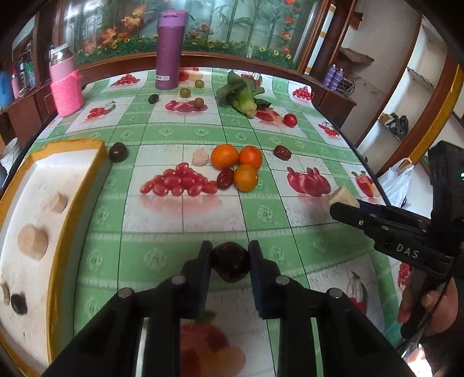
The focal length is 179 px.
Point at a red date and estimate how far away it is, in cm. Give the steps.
Location: (226, 178)
Edges: (224, 189), (226, 169)
Size in the image = √((226 − 224)² + (189 − 169)²) = 20 px
Actual size ≈ 2.5 cm
Depth = focal length × actual size / size in the image = 179 × 2.5 / 20 = 22.4 cm
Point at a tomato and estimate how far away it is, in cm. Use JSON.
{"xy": [289, 120], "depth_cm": 34.8}
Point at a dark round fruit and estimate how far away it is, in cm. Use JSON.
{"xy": [231, 266], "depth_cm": 10.4}
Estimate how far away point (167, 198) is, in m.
0.193
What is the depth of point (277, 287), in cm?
7.1
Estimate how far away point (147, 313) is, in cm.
6.0
